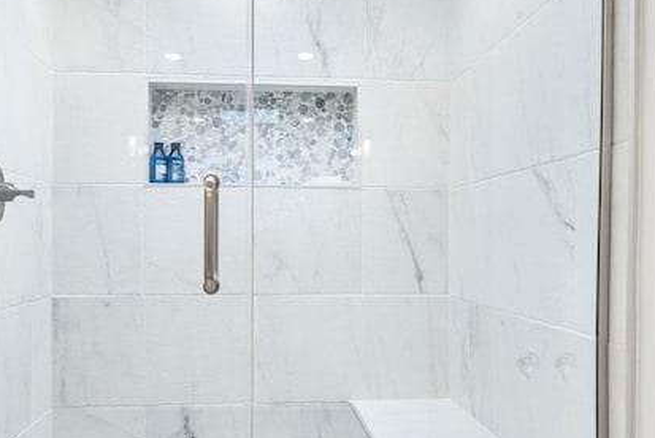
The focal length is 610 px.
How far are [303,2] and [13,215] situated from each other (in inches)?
35.5

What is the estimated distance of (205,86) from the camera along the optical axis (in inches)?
60.9

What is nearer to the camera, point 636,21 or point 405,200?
point 636,21

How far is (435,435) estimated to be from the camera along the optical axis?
1.61 m

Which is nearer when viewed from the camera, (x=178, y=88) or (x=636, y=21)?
(x=636, y=21)

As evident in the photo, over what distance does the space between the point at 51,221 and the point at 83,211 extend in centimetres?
8

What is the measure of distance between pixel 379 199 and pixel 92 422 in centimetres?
94

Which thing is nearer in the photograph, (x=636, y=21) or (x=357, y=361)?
(x=636, y=21)

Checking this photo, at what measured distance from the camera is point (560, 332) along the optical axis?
58.4 inches

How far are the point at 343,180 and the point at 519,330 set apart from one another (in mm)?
607

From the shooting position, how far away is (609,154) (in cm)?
133

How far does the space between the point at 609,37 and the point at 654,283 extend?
53cm

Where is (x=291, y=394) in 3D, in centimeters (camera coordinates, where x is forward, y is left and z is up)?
(156, 10, -45)

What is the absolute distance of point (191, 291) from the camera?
156cm

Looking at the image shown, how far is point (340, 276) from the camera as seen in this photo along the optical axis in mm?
1567

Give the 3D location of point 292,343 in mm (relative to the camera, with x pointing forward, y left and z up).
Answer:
(1552, 91, -319)

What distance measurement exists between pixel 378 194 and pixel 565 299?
1.69ft

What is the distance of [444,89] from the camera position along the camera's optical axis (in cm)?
162

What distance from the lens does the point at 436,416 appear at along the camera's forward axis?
1.63 metres

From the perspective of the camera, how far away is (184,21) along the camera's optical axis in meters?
1.55

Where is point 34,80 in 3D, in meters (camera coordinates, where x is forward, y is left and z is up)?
(1.50, 0.75, 0.35)
